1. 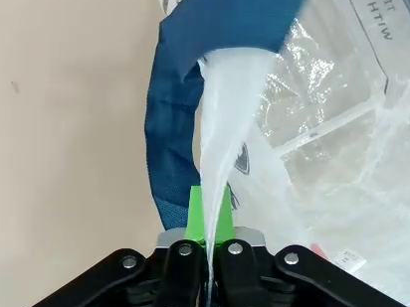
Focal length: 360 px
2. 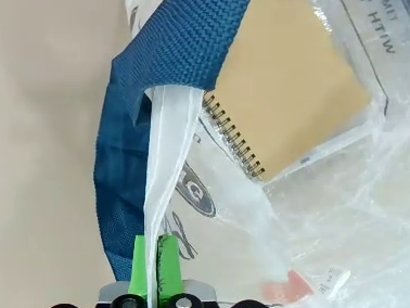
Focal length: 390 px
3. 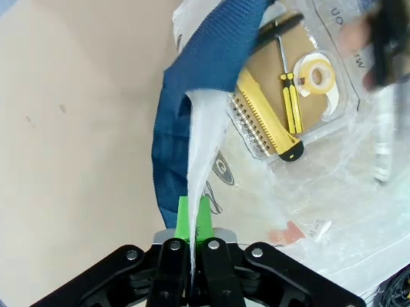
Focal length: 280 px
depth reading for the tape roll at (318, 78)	0.36 metres
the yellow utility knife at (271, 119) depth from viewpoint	0.34 metres
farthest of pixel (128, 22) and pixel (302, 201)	Pixel (302, 201)
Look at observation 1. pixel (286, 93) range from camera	0.35 metres
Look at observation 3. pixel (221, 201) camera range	0.39 metres
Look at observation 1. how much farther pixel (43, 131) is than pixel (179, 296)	0.27 metres
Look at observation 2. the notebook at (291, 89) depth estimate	0.37 metres
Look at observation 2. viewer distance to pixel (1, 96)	0.33 metres
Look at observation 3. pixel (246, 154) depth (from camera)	0.38 metres
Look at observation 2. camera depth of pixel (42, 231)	0.36 metres
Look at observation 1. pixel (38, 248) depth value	0.38 metres
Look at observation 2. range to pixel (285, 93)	0.37 metres
